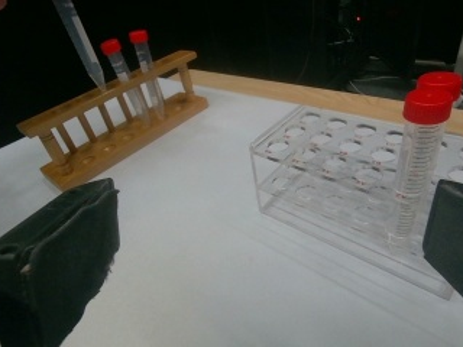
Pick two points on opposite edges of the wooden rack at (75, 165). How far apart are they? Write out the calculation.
Physical span ~ 21.5 cm
Opposite edges: (49, 154), (192, 87)
Apparent span = sqrt((192 - 49)**2 + (154 - 87)**2) = 158 px
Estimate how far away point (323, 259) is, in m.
0.239
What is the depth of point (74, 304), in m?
0.069
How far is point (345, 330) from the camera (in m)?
0.195
